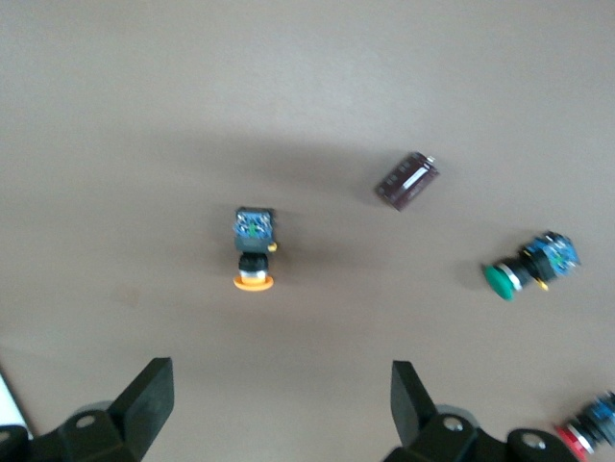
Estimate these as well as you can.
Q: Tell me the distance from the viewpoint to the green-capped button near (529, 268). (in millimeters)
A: 363
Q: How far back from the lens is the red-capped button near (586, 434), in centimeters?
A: 41.9
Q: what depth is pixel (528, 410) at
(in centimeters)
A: 43.4
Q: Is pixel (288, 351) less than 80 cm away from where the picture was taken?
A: Yes.
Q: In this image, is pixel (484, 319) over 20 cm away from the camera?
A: Yes.
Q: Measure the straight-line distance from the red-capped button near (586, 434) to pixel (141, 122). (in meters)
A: 0.584
